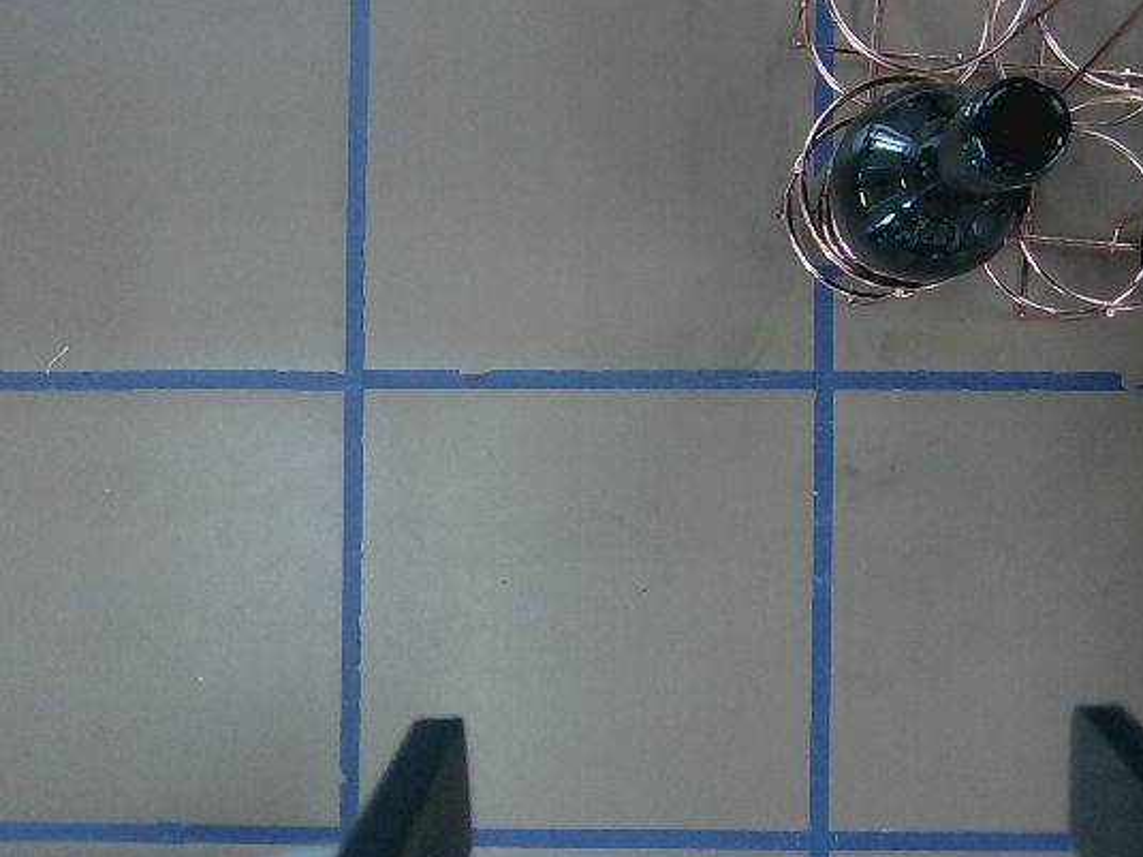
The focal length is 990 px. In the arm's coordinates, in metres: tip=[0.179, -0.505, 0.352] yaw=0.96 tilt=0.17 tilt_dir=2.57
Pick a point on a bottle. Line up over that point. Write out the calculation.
Bottle: pixel (936, 165)
Spot straight below the gripper: (721, 523)
Offset right in the picture ≈ 0.068 m
Offset up in the picture ≈ 0.129 m
Picture right, in the arm's axes = (cos(yaw), sin(yaw)) = (cos(0.96), sin(0.96)) = (0.574, 0.819)
Picture up, in the arm's axes = (-sin(yaw), cos(yaw)) = (-0.819, 0.574)
Move = offset right · picture right + offset up · picture up = 0.068 · (0.574, 0.819) + 0.129 · (-0.819, 0.574) = (-0.067, 0.130) m
Target = tip + move = (0.179, -0.505) + (-0.067, 0.130) = (0.112, -0.375) m
Length of the move = √((-0.067)² + 0.130²) = 0.146 m
Lined up to begin with (within 0.02 m)? 0.146 ≥ 0.02, so no
